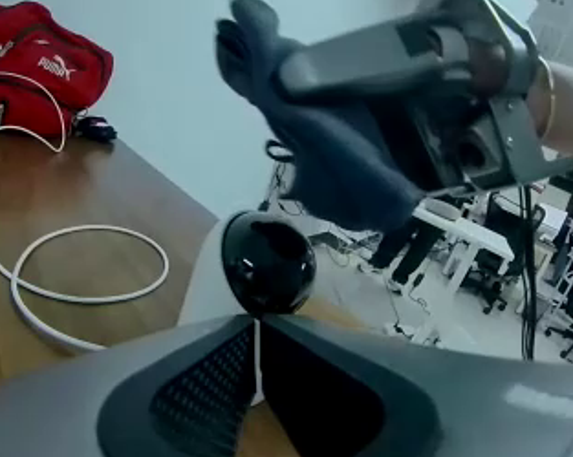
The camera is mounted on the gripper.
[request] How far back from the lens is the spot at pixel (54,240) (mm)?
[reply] The spot at pixel (54,240) sits about 214 millimeters away.
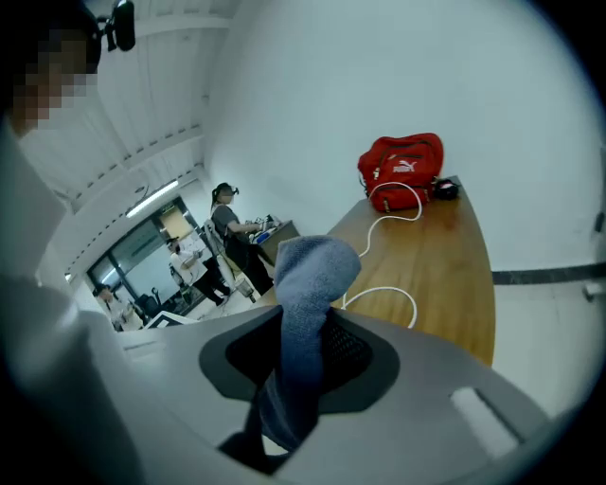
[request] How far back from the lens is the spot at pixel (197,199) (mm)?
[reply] The spot at pixel (197,199) sits about 3333 millimeters away.
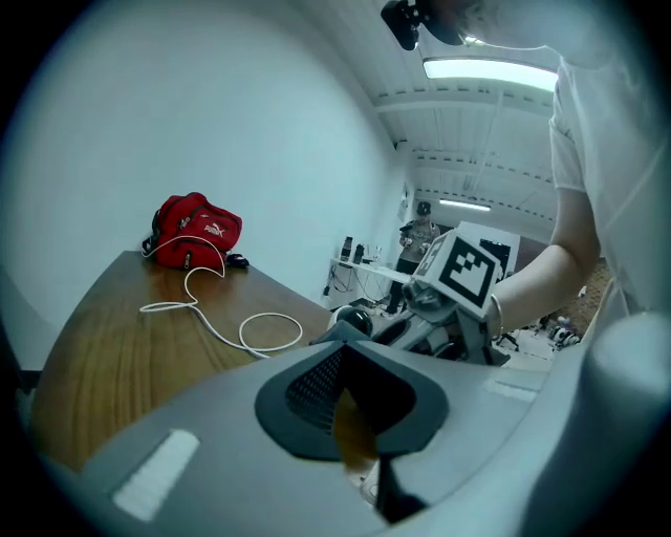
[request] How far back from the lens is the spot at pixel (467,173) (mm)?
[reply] The spot at pixel (467,173) sits about 2288 millimeters away.
